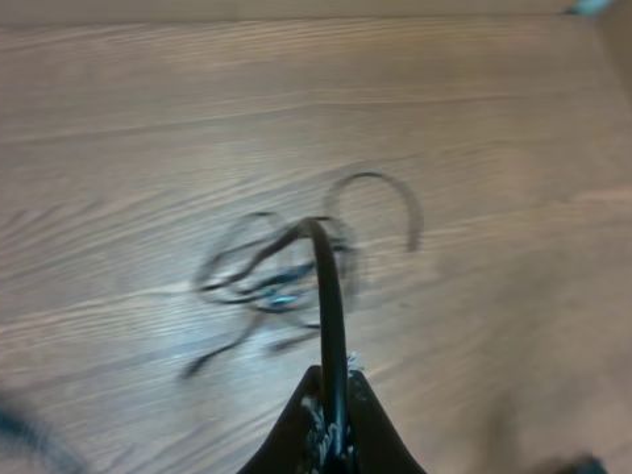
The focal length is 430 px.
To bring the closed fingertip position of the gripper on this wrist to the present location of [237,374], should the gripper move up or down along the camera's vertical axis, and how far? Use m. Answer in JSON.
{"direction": "down", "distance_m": 0.128}

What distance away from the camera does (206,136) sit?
58.9 cm

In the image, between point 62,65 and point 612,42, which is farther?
point 612,42

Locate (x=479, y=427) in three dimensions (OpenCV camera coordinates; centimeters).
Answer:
(21.9, 25.4, 55.5)

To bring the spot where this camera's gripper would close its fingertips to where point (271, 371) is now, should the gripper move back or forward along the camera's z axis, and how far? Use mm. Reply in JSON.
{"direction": "forward", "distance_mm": 424}

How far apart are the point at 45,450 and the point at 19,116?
38.8 centimetres

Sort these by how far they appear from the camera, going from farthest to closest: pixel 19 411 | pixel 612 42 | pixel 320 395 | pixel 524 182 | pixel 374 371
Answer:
pixel 612 42 → pixel 524 182 → pixel 374 371 → pixel 19 411 → pixel 320 395

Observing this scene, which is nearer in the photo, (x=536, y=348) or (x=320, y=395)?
(x=320, y=395)

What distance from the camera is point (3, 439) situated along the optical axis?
44.5cm

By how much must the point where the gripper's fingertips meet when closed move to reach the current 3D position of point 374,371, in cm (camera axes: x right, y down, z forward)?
(7.1, 13.9, 45.1)

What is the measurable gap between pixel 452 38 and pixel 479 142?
208 millimetres

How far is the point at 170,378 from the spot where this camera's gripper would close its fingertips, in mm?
450

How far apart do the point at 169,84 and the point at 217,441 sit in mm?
463

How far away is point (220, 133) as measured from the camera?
595mm

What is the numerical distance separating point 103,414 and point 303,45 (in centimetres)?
56.9

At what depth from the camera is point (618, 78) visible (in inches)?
32.56

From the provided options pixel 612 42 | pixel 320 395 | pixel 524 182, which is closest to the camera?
pixel 320 395

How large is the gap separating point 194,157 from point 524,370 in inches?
21.55

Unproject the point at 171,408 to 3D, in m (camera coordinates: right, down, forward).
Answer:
(-0.160, 0.191, 0.484)

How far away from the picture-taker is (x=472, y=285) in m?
0.61

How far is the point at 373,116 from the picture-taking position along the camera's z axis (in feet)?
2.17

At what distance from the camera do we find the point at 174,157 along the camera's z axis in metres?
0.57

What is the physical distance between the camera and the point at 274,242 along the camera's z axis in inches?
22.29

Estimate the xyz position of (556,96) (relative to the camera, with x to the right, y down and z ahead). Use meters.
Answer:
(0.449, -0.262, 0.770)

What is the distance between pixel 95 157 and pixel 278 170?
0.750ft

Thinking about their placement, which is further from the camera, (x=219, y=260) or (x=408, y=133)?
(x=408, y=133)

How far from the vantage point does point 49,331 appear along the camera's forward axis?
18.92 inches
